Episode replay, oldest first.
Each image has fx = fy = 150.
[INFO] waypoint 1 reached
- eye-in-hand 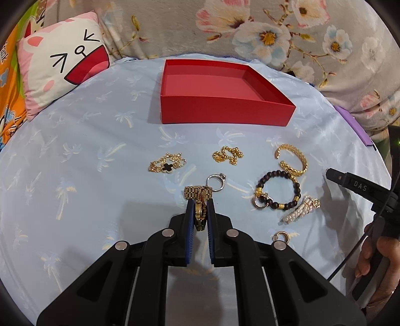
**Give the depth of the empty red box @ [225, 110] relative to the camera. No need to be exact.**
around 23cm

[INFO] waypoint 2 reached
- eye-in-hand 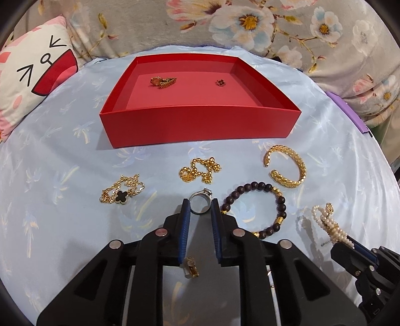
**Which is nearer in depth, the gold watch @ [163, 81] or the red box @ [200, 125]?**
the red box

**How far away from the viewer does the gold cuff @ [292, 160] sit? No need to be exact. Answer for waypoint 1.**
around 21cm

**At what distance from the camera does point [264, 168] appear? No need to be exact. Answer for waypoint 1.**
around 19cm

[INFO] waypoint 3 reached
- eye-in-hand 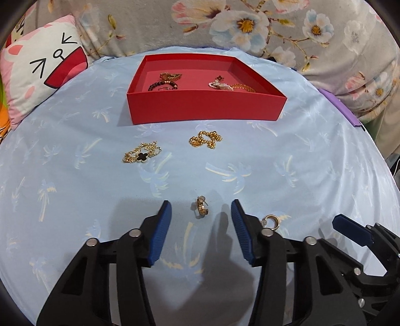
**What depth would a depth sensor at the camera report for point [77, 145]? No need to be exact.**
around 16cm

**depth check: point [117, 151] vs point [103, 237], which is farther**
point [117, 151]

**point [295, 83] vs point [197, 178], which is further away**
point [295, 83]

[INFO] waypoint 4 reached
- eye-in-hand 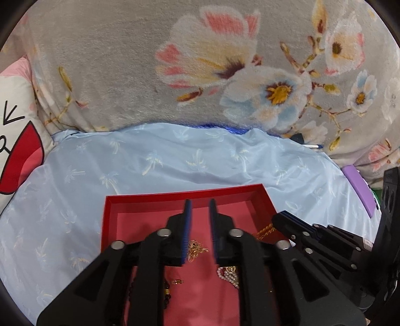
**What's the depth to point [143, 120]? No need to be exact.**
around 34cm

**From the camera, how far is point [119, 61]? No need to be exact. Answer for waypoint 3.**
around 36cm

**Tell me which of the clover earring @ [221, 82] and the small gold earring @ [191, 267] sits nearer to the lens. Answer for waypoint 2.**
the small gold earring

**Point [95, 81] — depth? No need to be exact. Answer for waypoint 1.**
around 34cm

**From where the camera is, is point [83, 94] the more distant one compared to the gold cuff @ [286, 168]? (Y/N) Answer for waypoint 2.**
Y

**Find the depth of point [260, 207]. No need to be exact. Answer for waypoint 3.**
around 14cm

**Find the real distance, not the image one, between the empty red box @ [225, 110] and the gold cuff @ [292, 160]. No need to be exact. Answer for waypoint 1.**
around 13cm

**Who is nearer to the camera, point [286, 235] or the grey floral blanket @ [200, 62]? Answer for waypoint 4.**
point [286, 235]

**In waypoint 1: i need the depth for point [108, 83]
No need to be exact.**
around 33cm

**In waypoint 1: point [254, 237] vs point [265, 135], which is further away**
point [265, 135]

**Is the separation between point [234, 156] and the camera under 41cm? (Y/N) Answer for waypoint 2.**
Y

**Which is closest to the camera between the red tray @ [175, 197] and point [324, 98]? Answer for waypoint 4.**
the red tray @ [175, 197]

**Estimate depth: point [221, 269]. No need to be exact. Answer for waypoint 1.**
around 11cm

